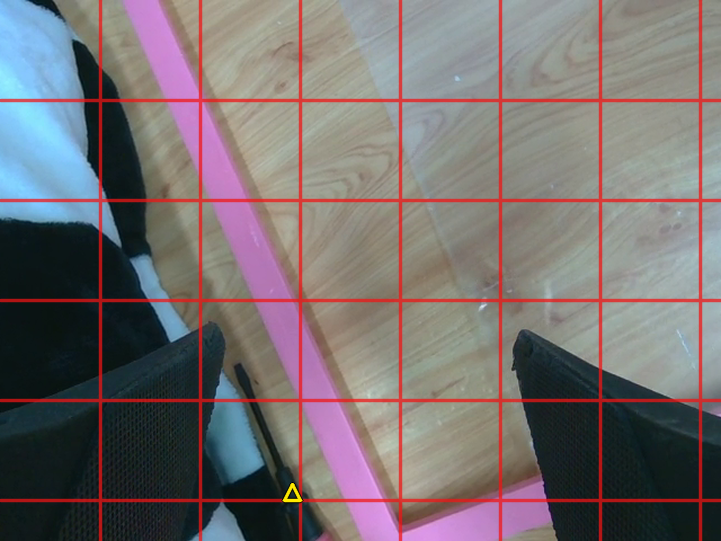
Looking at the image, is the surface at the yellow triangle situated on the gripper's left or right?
Hmm, left.
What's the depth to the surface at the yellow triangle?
About 10.9 inches.
